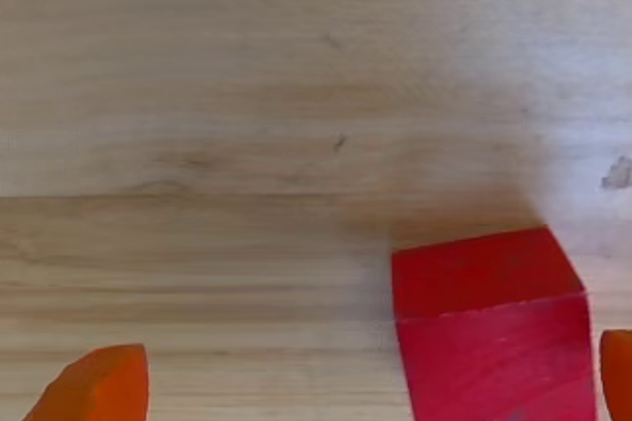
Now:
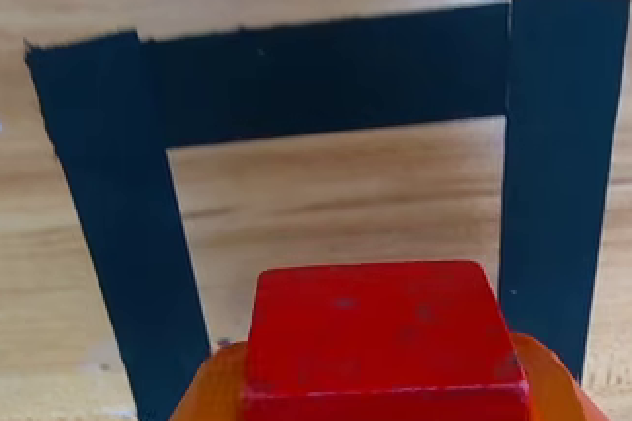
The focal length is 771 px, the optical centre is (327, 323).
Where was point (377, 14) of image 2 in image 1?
out of view
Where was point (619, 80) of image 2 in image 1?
out of view
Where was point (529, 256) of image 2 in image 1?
out of view
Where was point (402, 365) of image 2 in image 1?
moved
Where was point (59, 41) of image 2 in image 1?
out of view
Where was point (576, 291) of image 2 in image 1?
out of view
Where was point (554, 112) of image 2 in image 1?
out of view
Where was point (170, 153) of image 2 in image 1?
out of view
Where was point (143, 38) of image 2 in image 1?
out of view
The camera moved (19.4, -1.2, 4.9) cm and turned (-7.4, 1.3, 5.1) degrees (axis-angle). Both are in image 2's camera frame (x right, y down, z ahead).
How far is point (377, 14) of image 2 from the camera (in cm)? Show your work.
Same point in image 1: out of view, so can't triangulate
Estimated depth ≈ 12.8 cm
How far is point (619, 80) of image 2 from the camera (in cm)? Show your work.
Same point in image 1: out of view, so can't triangulate
Estimated depth ≈ 13.4 cm
